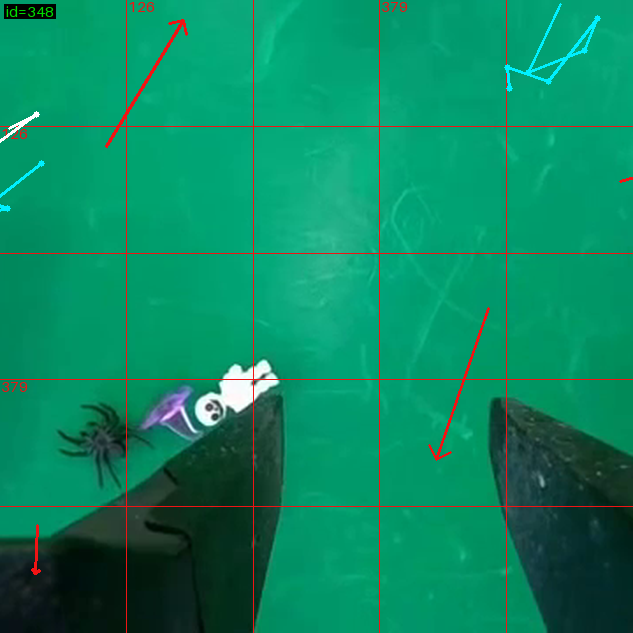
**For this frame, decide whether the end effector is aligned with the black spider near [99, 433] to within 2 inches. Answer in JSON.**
{"result": false}

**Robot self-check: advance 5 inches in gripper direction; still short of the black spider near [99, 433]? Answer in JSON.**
{"result": false}

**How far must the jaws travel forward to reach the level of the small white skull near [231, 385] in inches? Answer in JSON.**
{"result_in": 4.4}

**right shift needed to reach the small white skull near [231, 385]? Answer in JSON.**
{"result": false}

